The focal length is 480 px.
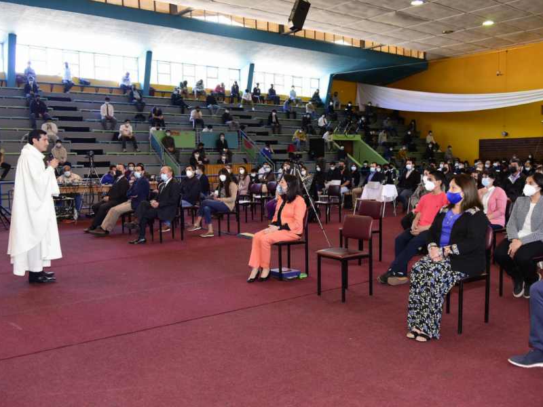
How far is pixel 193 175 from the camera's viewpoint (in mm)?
8666

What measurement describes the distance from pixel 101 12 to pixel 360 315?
14204 mm

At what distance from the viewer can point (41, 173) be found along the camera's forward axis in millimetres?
5313

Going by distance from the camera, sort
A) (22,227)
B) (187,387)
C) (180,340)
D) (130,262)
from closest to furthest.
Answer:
(187,387)
(180,340)
(22,227)
(130,262)

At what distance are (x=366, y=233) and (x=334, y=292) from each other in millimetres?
705

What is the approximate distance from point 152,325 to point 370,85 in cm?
2139

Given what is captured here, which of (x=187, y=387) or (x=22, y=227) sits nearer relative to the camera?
(x=187, y=387)

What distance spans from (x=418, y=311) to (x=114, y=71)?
64.4ft

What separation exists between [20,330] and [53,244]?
1643mm

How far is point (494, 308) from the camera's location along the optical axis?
4.33 meters

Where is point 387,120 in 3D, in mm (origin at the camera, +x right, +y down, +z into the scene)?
(5658, -4042, 23446)

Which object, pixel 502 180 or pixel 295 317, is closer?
pixel 295 317

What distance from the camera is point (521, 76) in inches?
800

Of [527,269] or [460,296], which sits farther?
[527,269]

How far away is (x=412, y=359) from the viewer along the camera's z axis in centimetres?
326

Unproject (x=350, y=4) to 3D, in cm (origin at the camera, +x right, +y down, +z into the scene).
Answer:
(226, -570, 1380)

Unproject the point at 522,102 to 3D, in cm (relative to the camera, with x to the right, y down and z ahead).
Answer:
(850, -341, 1632)

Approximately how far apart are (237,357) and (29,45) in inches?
757

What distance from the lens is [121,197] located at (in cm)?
885

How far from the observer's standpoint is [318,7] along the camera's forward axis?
553 inches

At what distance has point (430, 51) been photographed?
21.0 m

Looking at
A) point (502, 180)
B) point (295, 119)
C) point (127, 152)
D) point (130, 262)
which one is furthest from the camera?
point (295, 119)

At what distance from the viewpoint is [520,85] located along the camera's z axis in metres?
20.5
